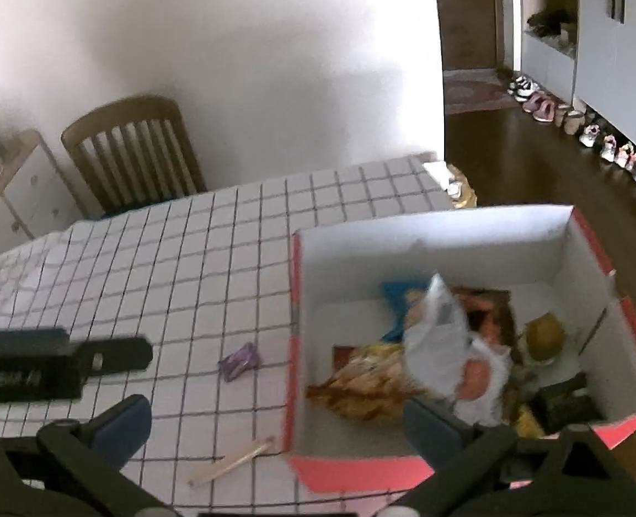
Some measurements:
Relative to the camera, pixel (536, 333) sits at a depth of 13.6 in.
From the look of it, pixel (624, 412) is 9.8 in from the camera.
The z-distance from the camera to pixel (27, 300) is 21.0 in.
Between pixel (345, 132) and pixel (459, 33), the more distant from the lens is pixel (459, 33).
From where the picture was taken, pixel (525, 211) is about 13.9 in away.
Between pixel (536, 333) and pixel (525, 211), the distance is 4.5 in.
